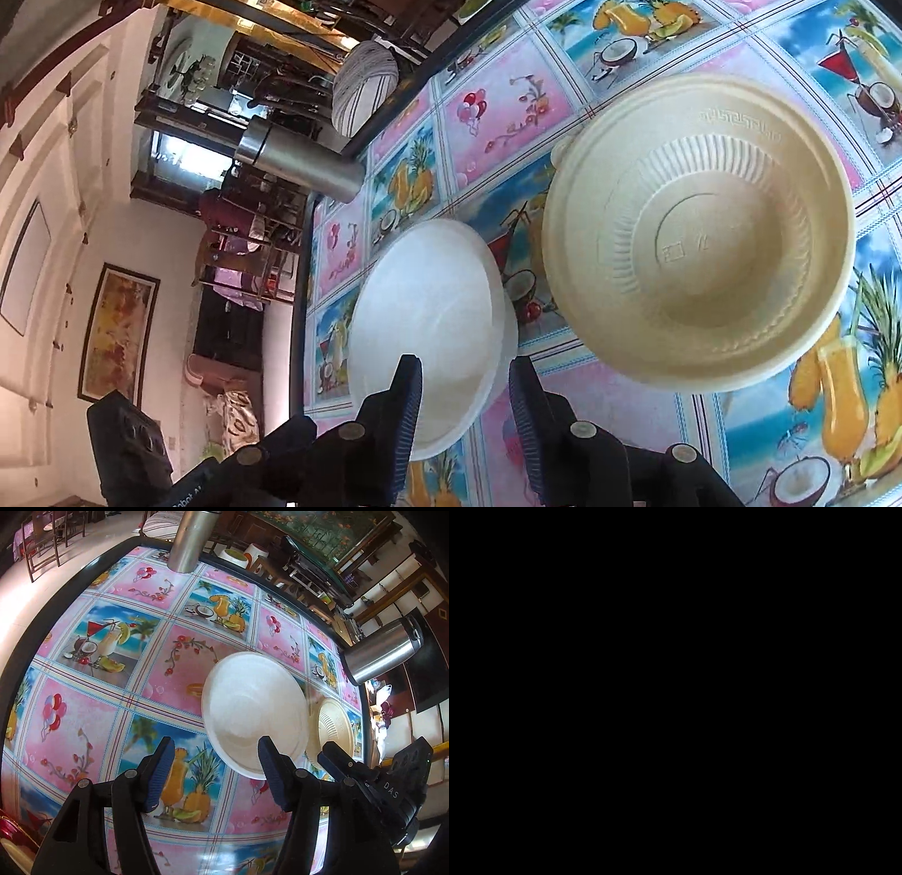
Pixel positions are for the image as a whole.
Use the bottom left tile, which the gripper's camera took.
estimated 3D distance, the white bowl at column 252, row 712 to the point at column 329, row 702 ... 146mm
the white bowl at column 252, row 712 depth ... 241mm
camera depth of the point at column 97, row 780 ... 144mm
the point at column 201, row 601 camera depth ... 283mm
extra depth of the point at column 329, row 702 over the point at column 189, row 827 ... 94mm
